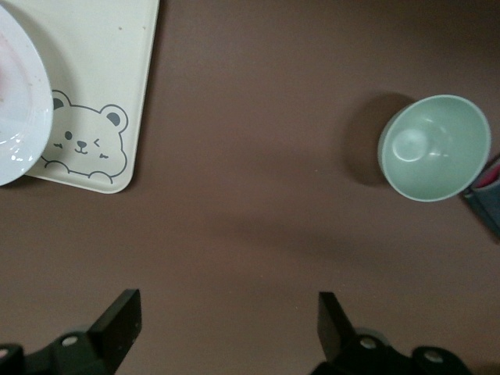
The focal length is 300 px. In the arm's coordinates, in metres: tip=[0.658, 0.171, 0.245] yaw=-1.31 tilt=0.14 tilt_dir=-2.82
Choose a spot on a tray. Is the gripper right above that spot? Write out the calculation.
Tray: pixel (92, 43)
Spot straight below the gripper: (240, 188)
Gap right in the picture ≈ -0.166 m
Gap up in the picture ≈ 0.176 m
Picture right, in the arm's axes = (cos(yaw), sin(yaw)) = (cos(-1.31), sin(-1.31)) = (0.258, -0.966)
Picture up, in the arm's axes = (-sin(yaw), cos(yaw)) = (0.966, 0.258)
Move = gap right · picture right + gap up · picture up = -0.166 · (0.258, -0.966) + 0.176 · (0.966, 0.258) = (0.127, 0.206) m
Goal = tip + move = (0.658, 0.171) + (0.127, 0.206) = (0.785, 0.377) m
Length of the move = √(0.127² + 0.206²) = 0.242 m
Lined up (within 0.02 m)? 0.242 ≥ 0.02, so no
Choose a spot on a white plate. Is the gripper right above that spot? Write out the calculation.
White plate: pixel (26, 108)
Spot straight below the gripper: (240, 188)
Gap right in the picture ≈ -0.249 m
Gap up in the picture ≈ 0.103 m
Picture right, in the arm's axes = (cos(yaw), sin(yaw)) = (cos(-1.31), sin(-1.31)) = (0.258, -0.966)
Picture up, in the arm's axes = (-sin(yaw), cos(yaw)) = (0.966, 0.258)
Move = gap right · picture right + gap up · picture up = -0.249 · (0.258, -0.966) + 0.103 · (0.966, 0.258) = (0.035, 0.267) m
Goal = tip + move = (0.658, 0.171) + (0.035, 0.267) = (0.693, 0.438) m
Length of the move = √(0.035² + 0.267²) = 0.269 m
Lined up (within 0.02 m)? 0.269 ≥ 0.02, so no
